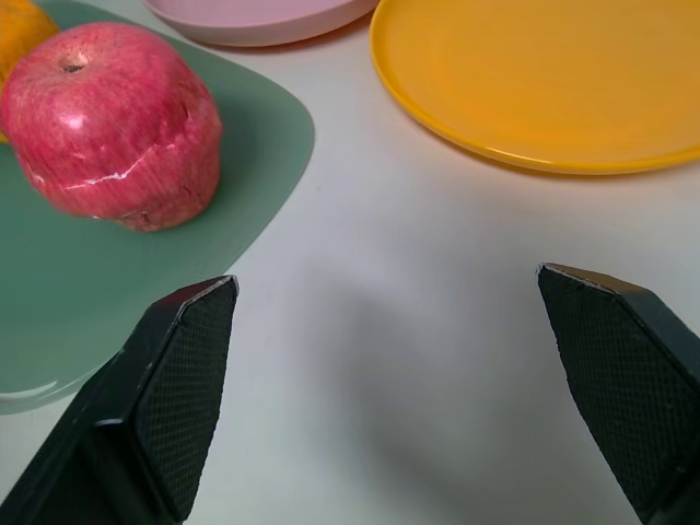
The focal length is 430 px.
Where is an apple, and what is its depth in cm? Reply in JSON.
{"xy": [111, 125], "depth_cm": 13.8}
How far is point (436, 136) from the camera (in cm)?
20.7
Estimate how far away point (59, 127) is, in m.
0.136
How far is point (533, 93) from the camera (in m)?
0.208
